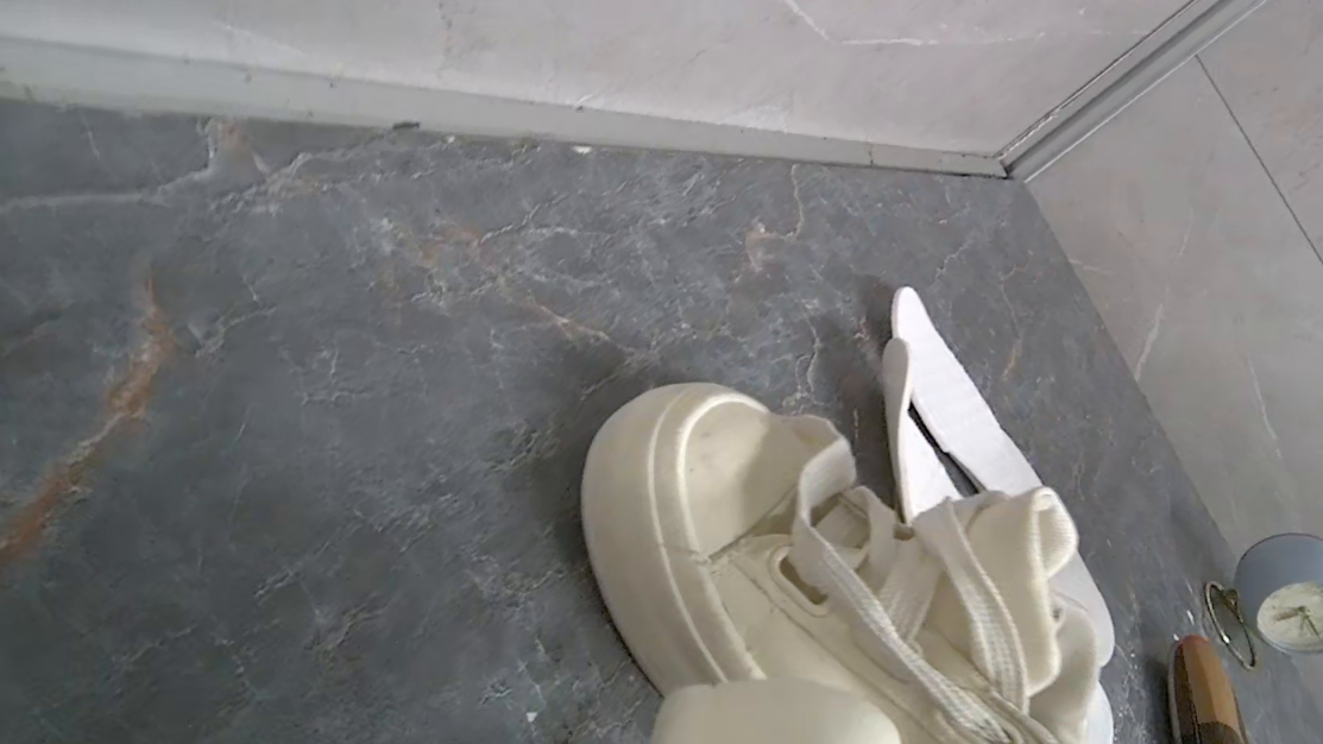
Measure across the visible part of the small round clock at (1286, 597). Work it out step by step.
Actual span ≈ 9.2 cm
Opposite edges: (1271, 536), (1300, 653)
Apparent span = √((1300 − 1271)² + (653 − 536)²) = 121 px
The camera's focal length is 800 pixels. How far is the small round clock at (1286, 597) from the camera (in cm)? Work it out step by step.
Depth = focal length × actual span / apparent span = 800 × 9.2 / 121 = 60.8 cm
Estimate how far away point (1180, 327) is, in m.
0.817
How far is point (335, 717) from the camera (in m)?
0.196
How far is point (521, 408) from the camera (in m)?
0.274
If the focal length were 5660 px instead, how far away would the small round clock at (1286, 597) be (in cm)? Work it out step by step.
Depth = focal length × actual span / apparent span = 5660 × 9.2 / 121 = 430.3 cm
